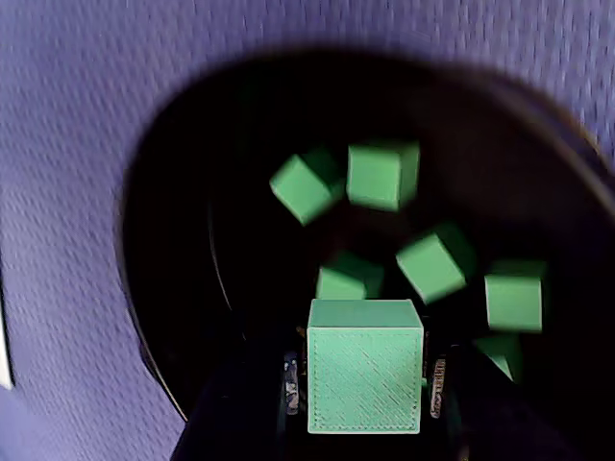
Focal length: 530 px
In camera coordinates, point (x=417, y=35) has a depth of 7.5 inches.
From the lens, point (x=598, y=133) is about 6.9 inches away.
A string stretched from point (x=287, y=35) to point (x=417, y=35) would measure 2.1 inches.
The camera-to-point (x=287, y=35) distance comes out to 8.1 inches.
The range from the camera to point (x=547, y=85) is 7.0 inches.
